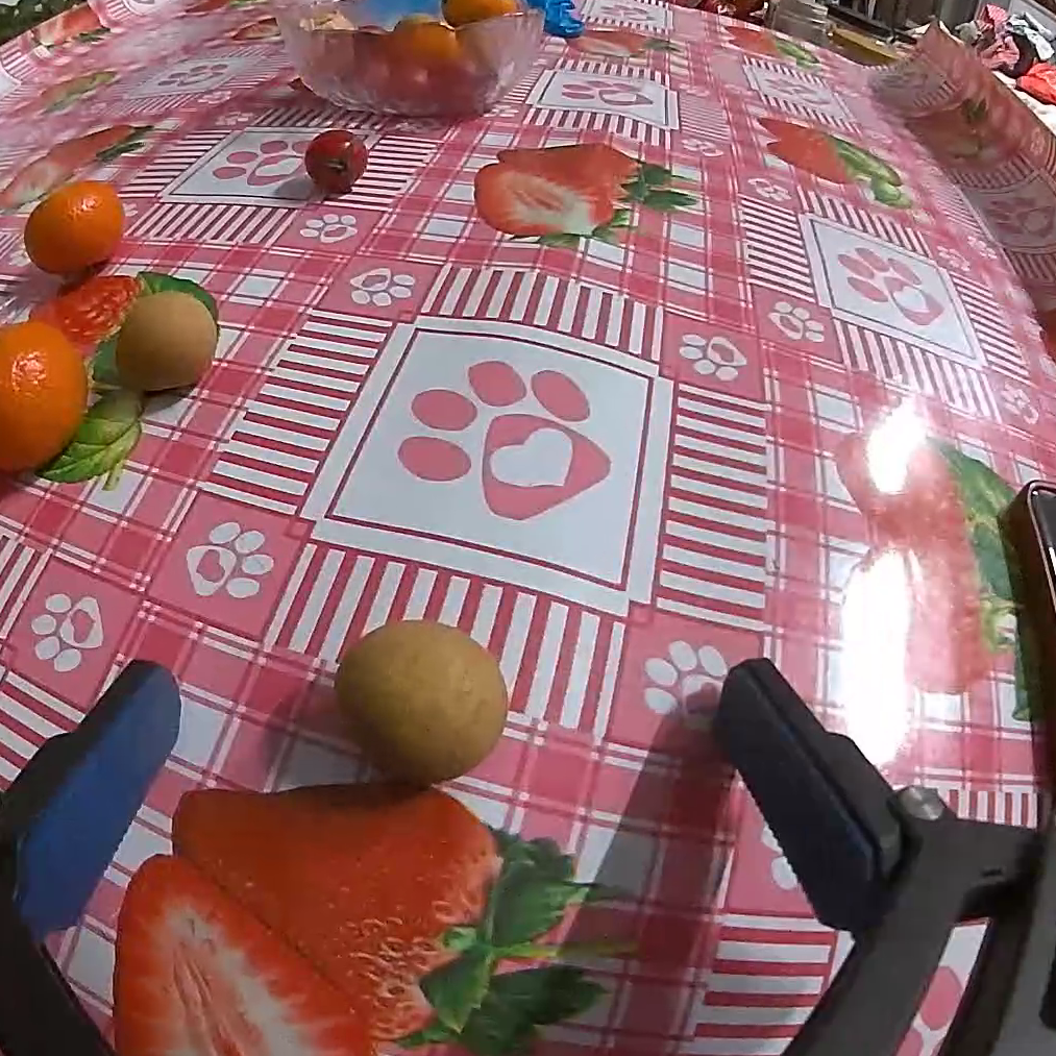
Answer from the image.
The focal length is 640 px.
Relative to the tan round fruit @ <424, 703>, the red tomato @ <338, 156> in camera depth is farther.
The way the tan round fruit @ <424, 703> must go, vertically in the frame, to land at the red tomato @ <338, 156> is up.
With the camera unmoved, the horizontal direction the red tomato @ <338, 156> must move in to be centred is right.
